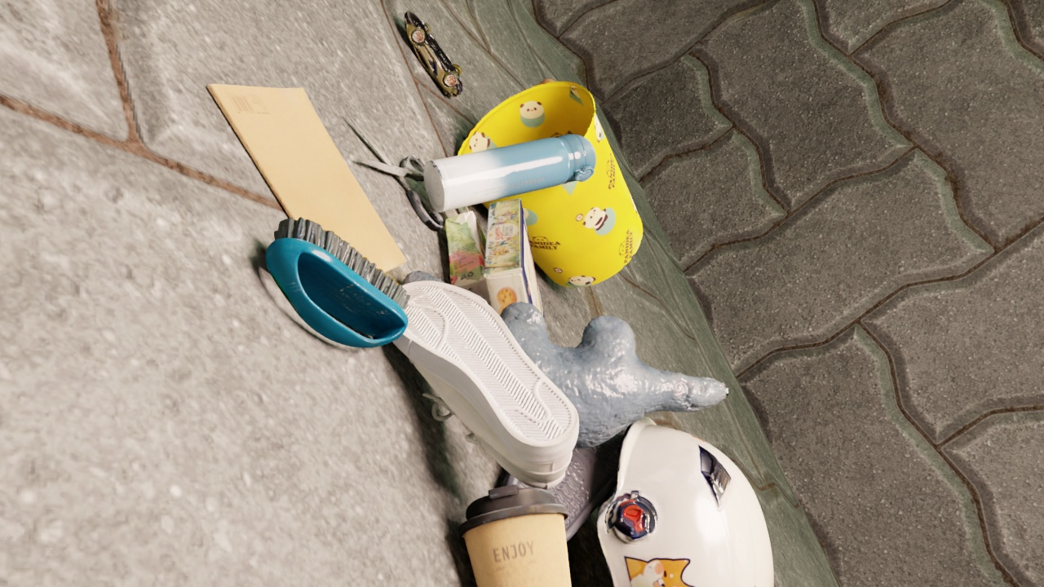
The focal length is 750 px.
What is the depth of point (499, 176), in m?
0.903
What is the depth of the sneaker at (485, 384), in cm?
67.4
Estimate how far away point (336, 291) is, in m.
0.581
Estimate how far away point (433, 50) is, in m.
1.244
